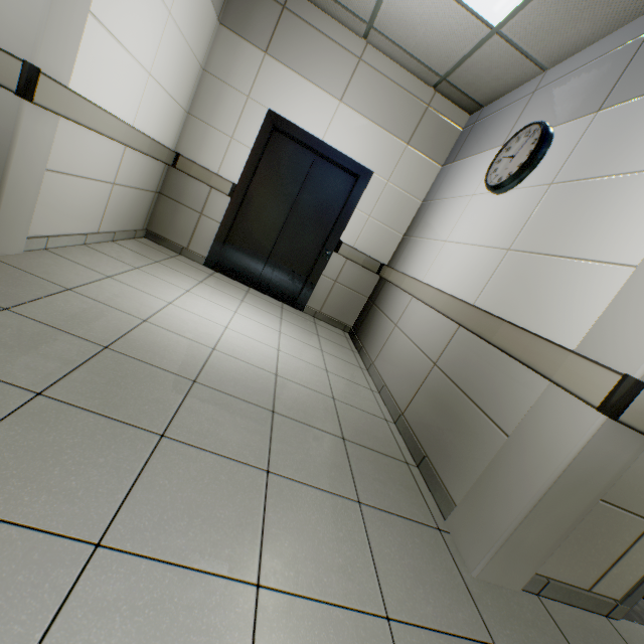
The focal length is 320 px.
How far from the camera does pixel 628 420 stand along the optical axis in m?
1.31

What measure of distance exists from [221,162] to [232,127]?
0.43 metres

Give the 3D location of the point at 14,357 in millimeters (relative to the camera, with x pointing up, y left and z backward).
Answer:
(-156, 1341, -1404)

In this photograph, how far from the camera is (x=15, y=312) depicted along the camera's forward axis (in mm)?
1675

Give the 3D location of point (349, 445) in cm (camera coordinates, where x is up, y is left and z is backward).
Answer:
(-79, -18, -206)

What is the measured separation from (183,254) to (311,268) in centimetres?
174

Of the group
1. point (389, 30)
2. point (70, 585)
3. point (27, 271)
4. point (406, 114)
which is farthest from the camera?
point (406, 114)

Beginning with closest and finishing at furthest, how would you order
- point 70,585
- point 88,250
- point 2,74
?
point 70,585 < point 2,74 < point 88,250

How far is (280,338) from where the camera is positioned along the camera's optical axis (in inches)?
127

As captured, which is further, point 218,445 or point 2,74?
point 2,74

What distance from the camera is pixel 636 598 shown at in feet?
5.67

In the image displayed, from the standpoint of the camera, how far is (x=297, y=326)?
391cm

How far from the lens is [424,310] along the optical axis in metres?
3.09

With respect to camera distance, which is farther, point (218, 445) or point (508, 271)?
point (508, 271)

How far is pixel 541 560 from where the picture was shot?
5.08 feet

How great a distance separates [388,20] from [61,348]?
4.14 metres

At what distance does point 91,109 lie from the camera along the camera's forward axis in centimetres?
226

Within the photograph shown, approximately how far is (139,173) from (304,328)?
8.01 feet

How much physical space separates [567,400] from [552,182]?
1588 mm

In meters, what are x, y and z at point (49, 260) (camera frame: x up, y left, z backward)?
(0.46, 2.01, -2.38)

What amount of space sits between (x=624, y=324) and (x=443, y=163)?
360 centimetres

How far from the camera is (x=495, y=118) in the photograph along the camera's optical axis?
3.45 metres

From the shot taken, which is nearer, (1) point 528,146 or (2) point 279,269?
(1) point 528,146
